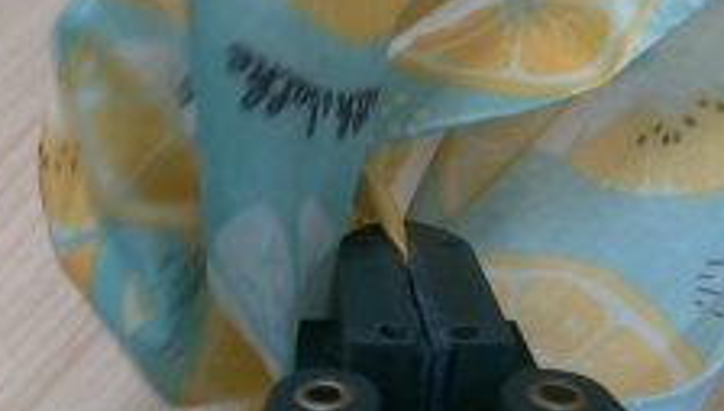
sensor-to-surface at column 402, row 328 distance (m): 0.081
proximity winner the surface at column 244, row 134 vs the surface at column 702, row 328: surface at column 244, row 134
the surface at column 227, row 173 z distance from camera (m): 0.081
the surface at column 227, row 173 to the surface at column 702, row 328 straight line (m): 0.090
estimated depth of the surface at column 140, row 131 (m): 0.084
the surface at column 625, row 166 camera range (m): 0.151
